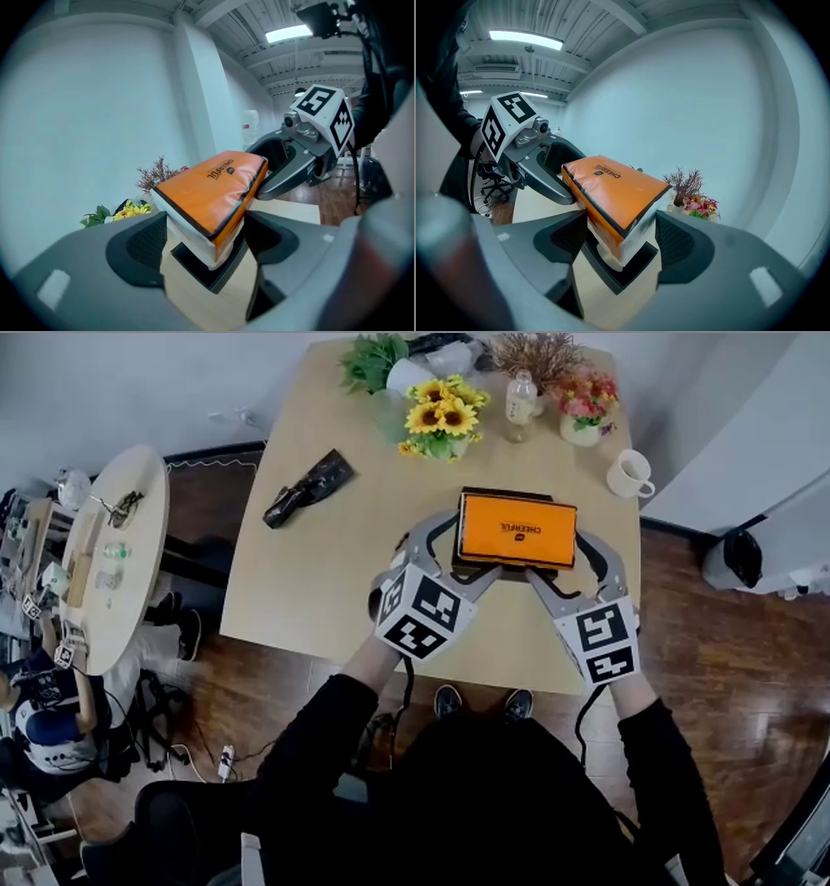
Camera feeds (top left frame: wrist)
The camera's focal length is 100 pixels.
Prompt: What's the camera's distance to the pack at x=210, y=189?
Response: 8.3 cm from the camera.

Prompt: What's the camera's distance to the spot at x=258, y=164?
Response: 12.6 cm from the camera.

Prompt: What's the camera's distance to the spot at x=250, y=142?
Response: 139.7 cm from the camera.

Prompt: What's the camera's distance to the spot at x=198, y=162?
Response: 113.1 cm from the camera.

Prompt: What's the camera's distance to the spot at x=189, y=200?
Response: 7.5 cm from the camera.

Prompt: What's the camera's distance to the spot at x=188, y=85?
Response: 84.5 cm from the camera.

